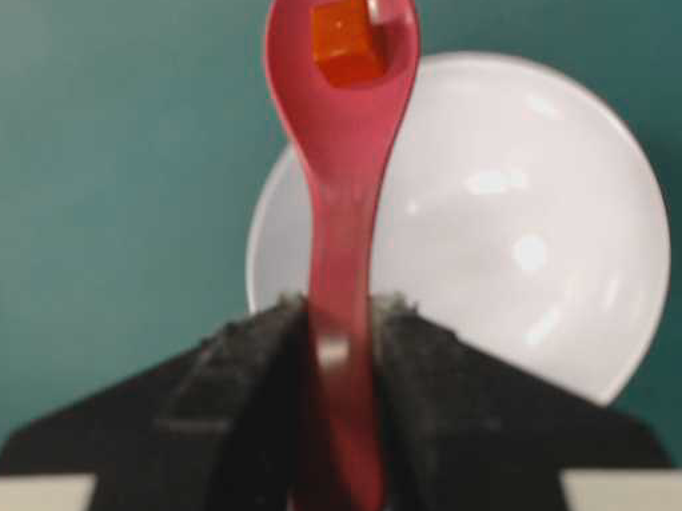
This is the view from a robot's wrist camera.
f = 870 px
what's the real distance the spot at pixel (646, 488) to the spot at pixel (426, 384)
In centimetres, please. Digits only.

3.2

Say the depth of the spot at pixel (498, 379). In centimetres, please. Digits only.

10.2

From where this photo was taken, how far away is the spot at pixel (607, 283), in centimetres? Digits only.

31.2

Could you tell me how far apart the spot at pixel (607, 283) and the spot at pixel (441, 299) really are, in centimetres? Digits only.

7.3

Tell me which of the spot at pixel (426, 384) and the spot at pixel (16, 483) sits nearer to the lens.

spot at pixel (16, 483)

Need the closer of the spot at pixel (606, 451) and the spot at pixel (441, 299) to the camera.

spot at pixel (606, 451)

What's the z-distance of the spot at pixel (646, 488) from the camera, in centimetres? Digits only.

7.5

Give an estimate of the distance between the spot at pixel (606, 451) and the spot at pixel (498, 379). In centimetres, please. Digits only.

2.3

